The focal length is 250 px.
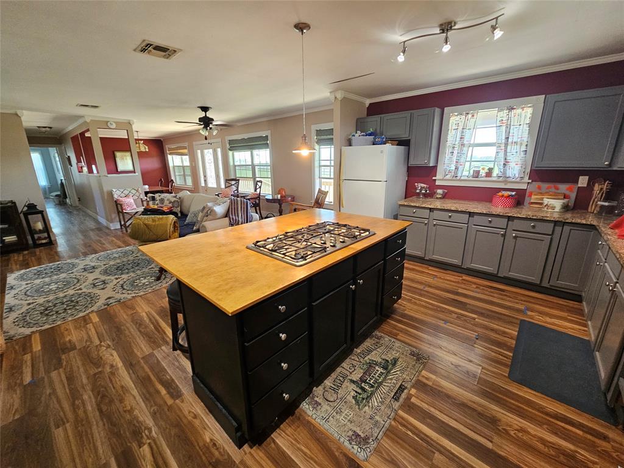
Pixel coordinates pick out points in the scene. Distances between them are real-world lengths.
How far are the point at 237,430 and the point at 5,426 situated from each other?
143 cm

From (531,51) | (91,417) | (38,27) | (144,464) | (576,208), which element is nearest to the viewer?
(144,464)

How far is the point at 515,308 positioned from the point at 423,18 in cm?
281

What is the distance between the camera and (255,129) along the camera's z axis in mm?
6270

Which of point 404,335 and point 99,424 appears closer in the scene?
point 99,424

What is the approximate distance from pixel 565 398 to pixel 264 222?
8.49 feet

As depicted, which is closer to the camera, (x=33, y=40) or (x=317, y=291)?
(x=317, y=291)

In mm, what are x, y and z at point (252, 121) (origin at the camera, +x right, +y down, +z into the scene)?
(-1497, -2833, 6238)

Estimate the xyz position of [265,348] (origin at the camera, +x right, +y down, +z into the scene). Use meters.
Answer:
(-0.23, 0.57, 1.23)

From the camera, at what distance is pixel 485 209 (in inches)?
118

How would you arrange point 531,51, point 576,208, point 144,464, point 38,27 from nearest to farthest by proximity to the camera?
point 144,464
point 38,27
point 531,51
point 576,208

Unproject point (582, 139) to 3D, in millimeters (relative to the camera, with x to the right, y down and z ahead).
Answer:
(2783, -969, 2549)

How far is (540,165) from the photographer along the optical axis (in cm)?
281

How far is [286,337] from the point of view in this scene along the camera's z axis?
4.36 ft

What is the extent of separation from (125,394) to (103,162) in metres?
5.72

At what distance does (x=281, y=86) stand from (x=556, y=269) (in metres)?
4.01

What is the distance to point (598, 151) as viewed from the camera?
8.16 feet

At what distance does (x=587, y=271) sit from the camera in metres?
2.49

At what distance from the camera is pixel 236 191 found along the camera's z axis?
643 centimetres

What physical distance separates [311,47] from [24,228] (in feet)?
19.0

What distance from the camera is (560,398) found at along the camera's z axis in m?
1.61

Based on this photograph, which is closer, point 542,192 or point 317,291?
point 317,291

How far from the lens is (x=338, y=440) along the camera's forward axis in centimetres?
138
